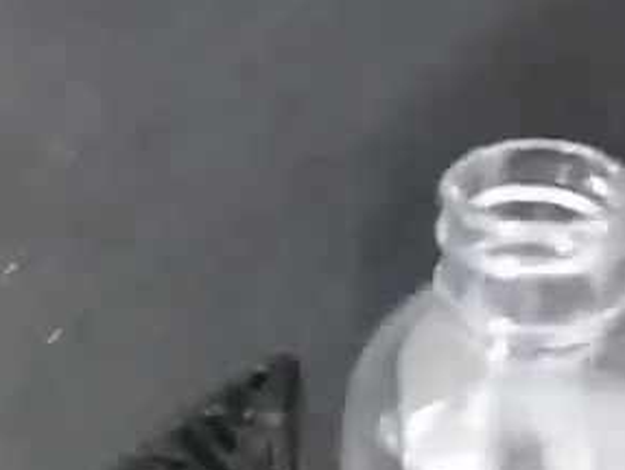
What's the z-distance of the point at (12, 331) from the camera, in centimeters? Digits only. 14.5
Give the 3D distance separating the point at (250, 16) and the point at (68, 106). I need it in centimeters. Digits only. 2.6
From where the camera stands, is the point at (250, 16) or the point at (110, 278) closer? point at (250, 16)
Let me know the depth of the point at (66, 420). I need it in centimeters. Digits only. 15.2
